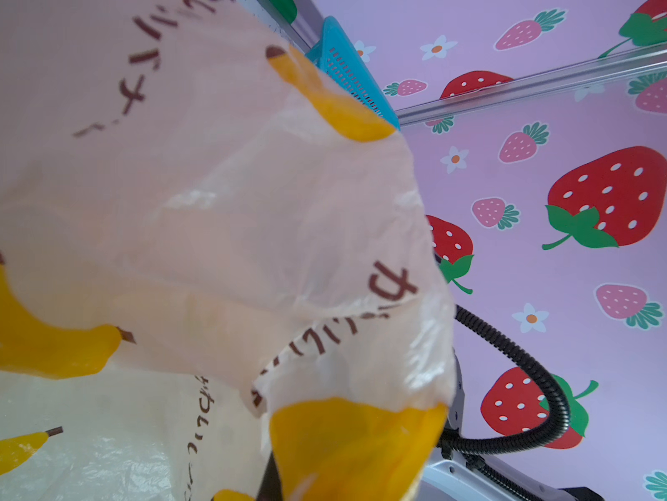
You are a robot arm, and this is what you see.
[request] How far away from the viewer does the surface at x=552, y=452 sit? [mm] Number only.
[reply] 667
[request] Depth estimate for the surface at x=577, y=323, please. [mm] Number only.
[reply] 658
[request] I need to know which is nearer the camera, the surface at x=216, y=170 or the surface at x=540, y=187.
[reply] surface at x=216, y=170
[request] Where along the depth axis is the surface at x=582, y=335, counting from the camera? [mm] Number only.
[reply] 652
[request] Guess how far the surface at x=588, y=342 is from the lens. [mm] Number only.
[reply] 648
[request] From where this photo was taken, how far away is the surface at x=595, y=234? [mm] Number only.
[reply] 652
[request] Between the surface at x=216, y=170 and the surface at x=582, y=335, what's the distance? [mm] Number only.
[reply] 828
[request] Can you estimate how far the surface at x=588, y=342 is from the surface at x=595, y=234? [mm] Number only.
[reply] 210
